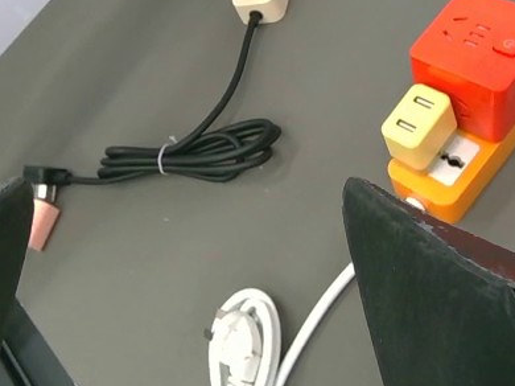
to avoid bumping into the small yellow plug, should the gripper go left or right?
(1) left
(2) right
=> 1
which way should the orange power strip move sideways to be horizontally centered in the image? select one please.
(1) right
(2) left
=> 2
